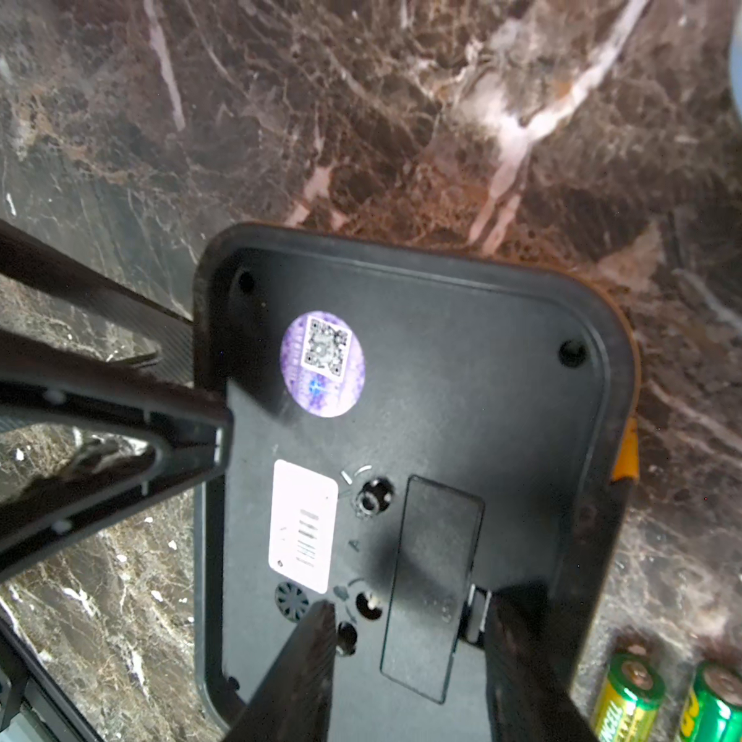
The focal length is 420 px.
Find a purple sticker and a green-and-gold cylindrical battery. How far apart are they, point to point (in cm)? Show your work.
Purple sticker: pixel (323, 366), depth ≈ 9.7 cm
Green-and-gold cylindrical battery: pixel (632, 694), depth ≈ 11.1 cm
Difference across the image ≈ 11.4 cm
Depth difference = 11.1 − 9.7 = 1.4 cm
Distance = √(difference across the image² + depth difference²) = √(11.4² + 1.4²) = 11.5 cm
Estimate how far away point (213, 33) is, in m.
0.131
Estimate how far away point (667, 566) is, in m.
0.112
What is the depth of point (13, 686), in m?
0.270
